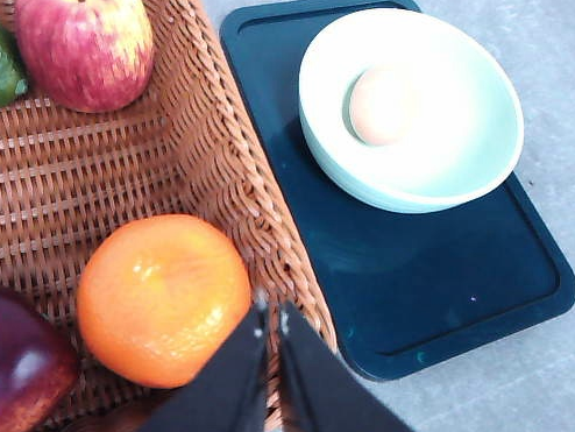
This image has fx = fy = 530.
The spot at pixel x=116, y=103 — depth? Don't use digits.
Two hundred ninety-five millimetres

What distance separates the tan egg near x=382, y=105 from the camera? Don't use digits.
Three hundred fifty-seven millimetres

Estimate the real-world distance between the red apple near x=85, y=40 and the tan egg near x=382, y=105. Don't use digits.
One hundred ninety-two millimetres

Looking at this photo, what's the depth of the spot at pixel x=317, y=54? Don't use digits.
Three hundred eighteen millimetres

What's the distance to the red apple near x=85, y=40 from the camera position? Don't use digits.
Two hundred sixty-one millimetres

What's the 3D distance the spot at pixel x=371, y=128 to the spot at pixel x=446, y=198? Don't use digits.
Eighty-seven millimetres

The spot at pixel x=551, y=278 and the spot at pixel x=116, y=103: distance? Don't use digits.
Two hundred ninety-one millimetres

